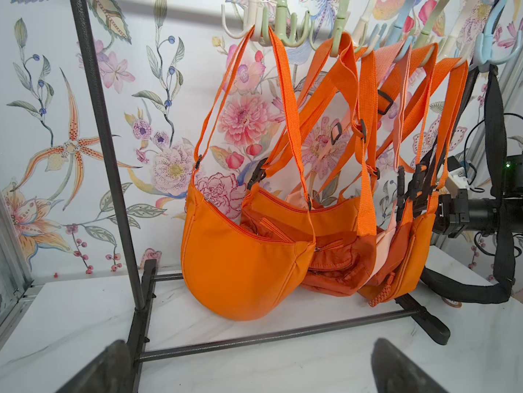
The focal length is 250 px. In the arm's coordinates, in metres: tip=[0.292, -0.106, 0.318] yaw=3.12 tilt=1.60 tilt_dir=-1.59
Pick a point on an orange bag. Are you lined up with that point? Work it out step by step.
Orange bag: pixel (261, 264)
Going straight down, the gripper lands: below the image
Offset right in the image ≈ 0.029 m
Offset up in the image ≈ 0.273 m
Image right, in the arm's axes = (cos(yaw), sin(yaw)) = (cos(3.12), sin(3.12)) = (-1.000, 0.022)
Image up, in the arm's axes = (-sin(yaw), cos(yaw)) = (-0.022, -1.000)
Move = offset right × image right + offset up × image up = 0.029 × (-1.000, 0.022) + 0.273 × (-0.022, -1.000) = (-0.035, -0.272) m
Target = tip + move = (0.292, -0.106) + (-0.035, -0.272) = (0.257, -0.378) m
Distance to move = √((-0.035)² + (-0.272)²) = 0.274 m
Lined up (within 0.02 m)? 0.274 ≥ 0.02, so no
